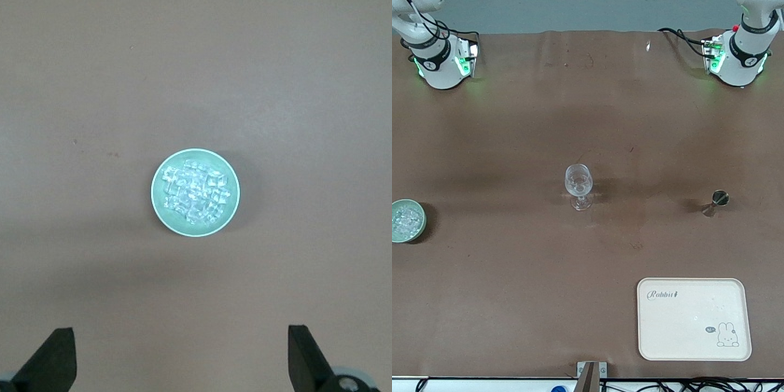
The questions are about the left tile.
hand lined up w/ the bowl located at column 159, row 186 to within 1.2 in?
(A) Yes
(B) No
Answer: (B)
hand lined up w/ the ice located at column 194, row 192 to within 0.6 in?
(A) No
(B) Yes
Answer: (A)
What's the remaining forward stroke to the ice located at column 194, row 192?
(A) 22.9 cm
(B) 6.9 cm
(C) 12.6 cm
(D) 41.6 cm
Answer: (D)
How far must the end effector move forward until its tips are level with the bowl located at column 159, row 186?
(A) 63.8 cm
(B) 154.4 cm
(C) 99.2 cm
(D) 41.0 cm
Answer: (D)
